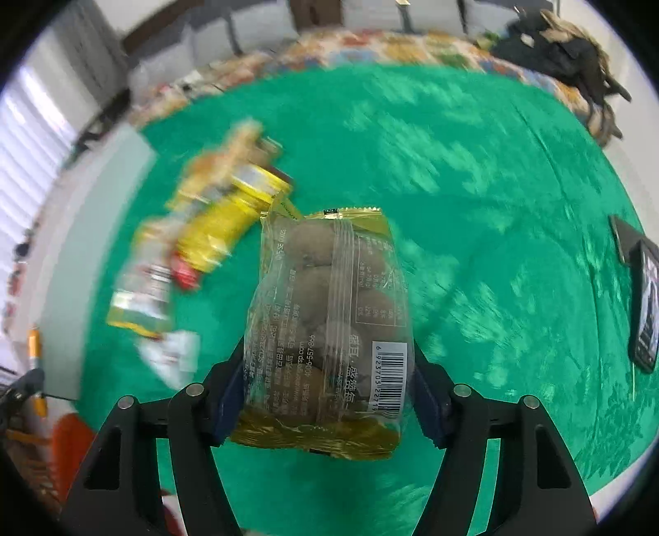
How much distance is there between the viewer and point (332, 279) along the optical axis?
0.316 feet

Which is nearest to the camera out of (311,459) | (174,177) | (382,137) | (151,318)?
(311,459)

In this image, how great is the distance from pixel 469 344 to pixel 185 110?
734 mm

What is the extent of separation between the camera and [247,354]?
0.089 metres

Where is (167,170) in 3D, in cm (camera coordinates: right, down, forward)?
(-28.0, -18.1, 35.9)

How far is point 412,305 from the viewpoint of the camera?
18.9 cm

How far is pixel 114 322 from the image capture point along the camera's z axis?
21.9 centimetres

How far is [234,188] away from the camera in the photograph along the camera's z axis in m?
0.255

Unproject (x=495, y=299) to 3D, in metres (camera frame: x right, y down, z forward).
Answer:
(0.139, 0.022, 0.175)

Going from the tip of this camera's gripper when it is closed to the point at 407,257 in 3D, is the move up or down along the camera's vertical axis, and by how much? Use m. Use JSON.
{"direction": "up", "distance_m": 0.050}

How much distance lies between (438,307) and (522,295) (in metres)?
0.083

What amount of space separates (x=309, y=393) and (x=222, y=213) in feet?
0.732

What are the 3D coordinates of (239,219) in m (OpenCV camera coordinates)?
(-0.088, -0.055, 0.246)

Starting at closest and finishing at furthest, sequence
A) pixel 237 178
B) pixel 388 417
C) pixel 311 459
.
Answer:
1. pixel 388 417
2. pixel 311 459
3. pixel 237 178

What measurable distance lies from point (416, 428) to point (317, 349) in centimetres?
12.6

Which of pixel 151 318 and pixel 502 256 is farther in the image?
pixel 151 318

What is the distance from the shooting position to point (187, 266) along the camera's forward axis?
9.45 inches

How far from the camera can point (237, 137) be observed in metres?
0.263

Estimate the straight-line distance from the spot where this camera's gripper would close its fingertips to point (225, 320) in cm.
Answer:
12.7

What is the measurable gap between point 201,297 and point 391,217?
19.9 centimetres

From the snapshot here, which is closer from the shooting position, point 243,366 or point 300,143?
point 243,366

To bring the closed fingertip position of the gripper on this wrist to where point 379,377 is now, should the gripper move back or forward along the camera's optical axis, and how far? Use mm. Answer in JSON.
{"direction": "back", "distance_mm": 45}

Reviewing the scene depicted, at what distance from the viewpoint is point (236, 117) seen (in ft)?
1.241

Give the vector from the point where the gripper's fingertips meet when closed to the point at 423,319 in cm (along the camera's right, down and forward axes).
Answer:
(7.4, -0.1, 5.4)

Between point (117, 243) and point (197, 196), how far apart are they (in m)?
0.201

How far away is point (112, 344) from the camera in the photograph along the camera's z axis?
0.767 feet

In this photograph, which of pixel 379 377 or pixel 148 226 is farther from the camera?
pixel 148 226
